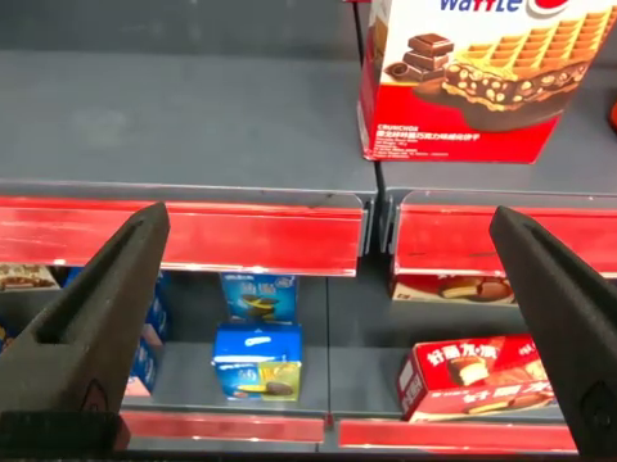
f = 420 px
(1) camera to the spot at pixel x=559, y=430 distance pls
Answer in cm. A rough figure will do. Leave out the unit.
Solution: 53
(2) Tell me which of the spot at pixel x=304, y=302 and the spot at pixel x=615, y=366 is more distant from the lens.
Solution: spot at pixel x=304, y=302
(3) the spot at pixel x=256, y=384 further than 110 cm from cam
Solution: No
